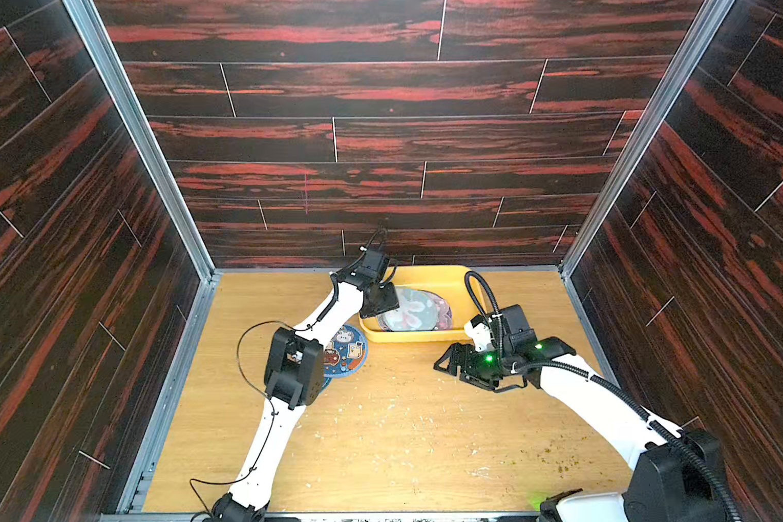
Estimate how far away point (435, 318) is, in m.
1.06
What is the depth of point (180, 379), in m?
1.00
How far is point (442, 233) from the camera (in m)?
1.12
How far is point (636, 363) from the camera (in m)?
0.94
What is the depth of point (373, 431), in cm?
88.8
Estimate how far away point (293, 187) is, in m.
1.00
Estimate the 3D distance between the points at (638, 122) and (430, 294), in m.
0.65
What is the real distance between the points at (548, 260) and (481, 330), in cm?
60.1
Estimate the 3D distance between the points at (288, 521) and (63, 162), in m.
0.80
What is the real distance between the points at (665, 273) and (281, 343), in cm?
84.4
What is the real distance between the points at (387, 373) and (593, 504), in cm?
53.0
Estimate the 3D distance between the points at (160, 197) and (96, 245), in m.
0.29
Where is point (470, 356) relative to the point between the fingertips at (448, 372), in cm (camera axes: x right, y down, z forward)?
2.6, -4.7, -9.2
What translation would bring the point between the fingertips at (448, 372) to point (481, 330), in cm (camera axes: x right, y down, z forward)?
5.8, -9.8, -5.3
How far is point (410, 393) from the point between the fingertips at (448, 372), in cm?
14.8
